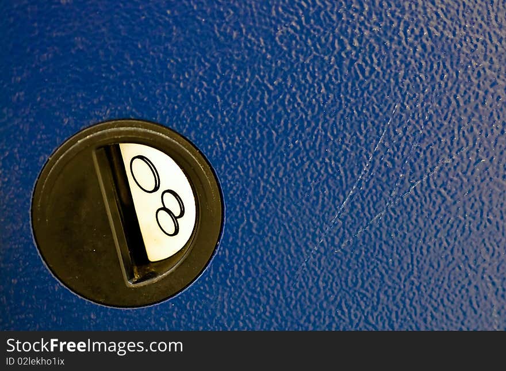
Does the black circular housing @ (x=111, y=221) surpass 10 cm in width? no
